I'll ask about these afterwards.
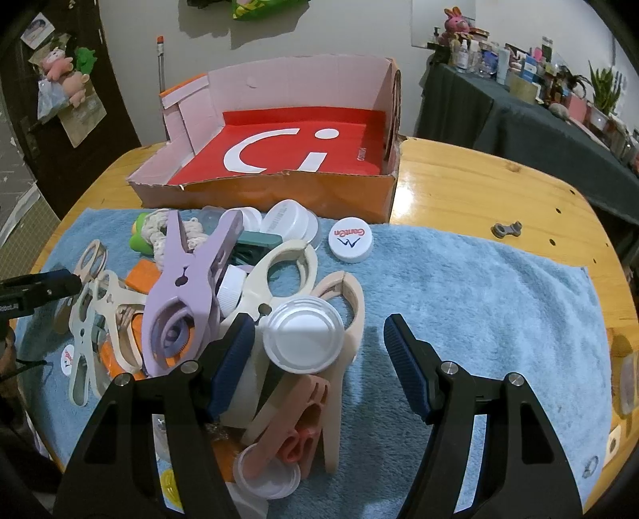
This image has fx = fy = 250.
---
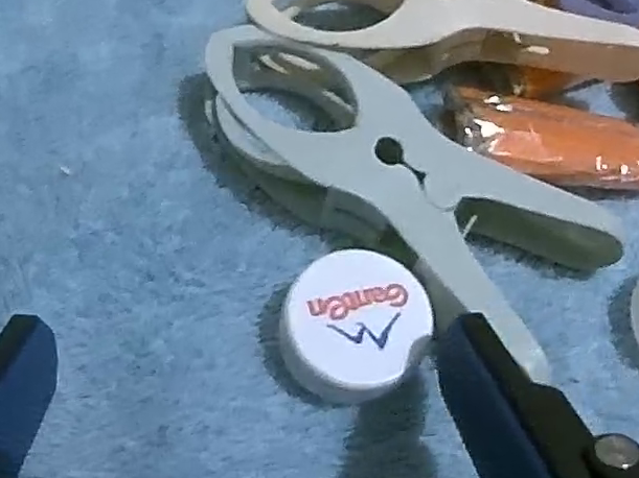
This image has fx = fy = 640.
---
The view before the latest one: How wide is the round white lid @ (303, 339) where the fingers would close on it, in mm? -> The width across the round white lid @ (303, 339) works out to 39 mm.
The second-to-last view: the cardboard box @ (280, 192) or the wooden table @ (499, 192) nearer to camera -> Of the cardboard box @ (280, 192) and the wooden table @ (499, 192), the one in front from the camera's view is the cardboard box.
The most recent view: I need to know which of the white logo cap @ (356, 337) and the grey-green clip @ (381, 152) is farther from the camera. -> Ranking the white logo cap @ (356, 337) and the grey-green clip @ (381, 152) by depth, the farther comes out as the grey-green clip.
